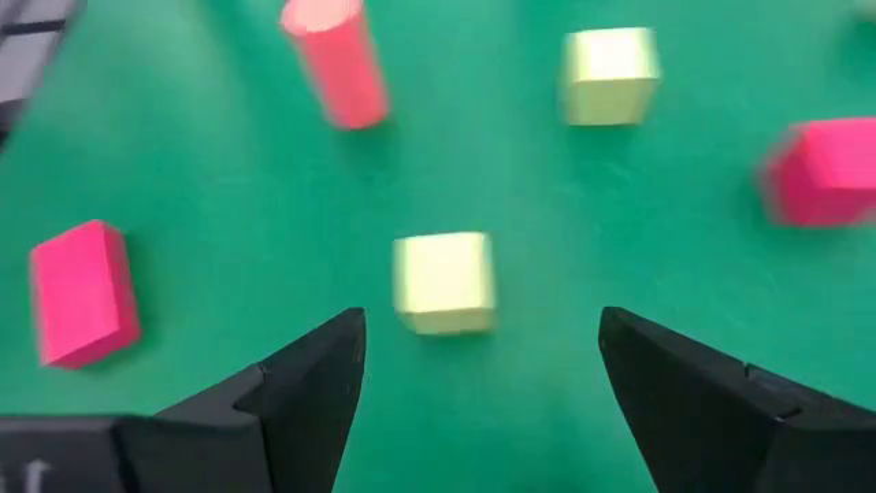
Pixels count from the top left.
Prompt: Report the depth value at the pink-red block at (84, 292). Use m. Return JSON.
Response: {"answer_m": 0.19}

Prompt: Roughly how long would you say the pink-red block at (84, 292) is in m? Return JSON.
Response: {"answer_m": 0.06}

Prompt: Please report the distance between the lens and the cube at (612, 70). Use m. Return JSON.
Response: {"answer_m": 0.19}

